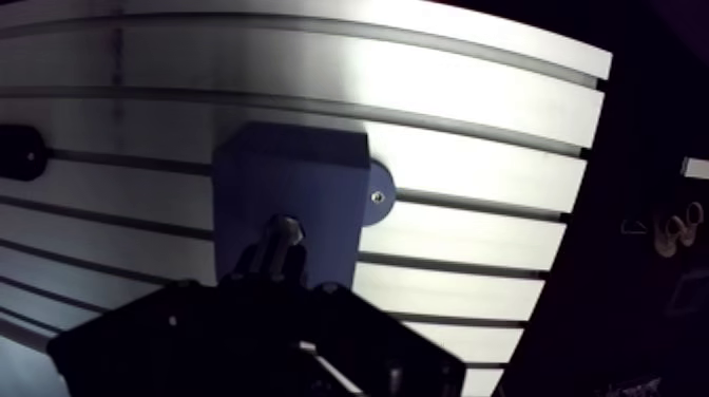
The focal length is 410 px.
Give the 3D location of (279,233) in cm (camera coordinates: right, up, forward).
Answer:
(-3.1, -1.1, 17.4)

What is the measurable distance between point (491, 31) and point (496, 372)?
0.935 ft

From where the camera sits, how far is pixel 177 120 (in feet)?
0.801

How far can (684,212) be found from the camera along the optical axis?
3.923 ft

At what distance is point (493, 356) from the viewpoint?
1.056 feet

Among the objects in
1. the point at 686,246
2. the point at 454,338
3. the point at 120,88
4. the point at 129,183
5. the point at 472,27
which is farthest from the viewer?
the point at 686,246

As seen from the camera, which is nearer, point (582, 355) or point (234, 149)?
point (234, 149)

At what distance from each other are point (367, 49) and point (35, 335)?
0.454 meters

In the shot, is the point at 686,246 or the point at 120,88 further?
the point at 686,246

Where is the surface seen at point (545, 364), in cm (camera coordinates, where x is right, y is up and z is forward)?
(90.7, -71.9, 161.6)

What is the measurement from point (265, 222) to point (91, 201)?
18.0 cm

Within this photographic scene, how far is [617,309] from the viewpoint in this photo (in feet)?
4.910

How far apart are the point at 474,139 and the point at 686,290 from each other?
2.056 m

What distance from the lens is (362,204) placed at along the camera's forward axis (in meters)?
0.189

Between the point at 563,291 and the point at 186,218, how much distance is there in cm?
156.6

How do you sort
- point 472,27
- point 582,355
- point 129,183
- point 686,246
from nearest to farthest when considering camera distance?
point 472,27, point 129,183, point 686,246, point 582,355

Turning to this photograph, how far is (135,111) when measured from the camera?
0.791ft

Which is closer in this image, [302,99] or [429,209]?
[302,99]

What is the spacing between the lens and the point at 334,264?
0.202m

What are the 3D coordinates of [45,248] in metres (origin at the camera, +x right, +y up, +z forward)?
(-0.277, -0.036, 0.291)

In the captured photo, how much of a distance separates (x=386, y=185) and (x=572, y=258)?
1.420m

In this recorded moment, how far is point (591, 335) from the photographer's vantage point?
5.085ft

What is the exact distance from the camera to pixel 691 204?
3.848ft
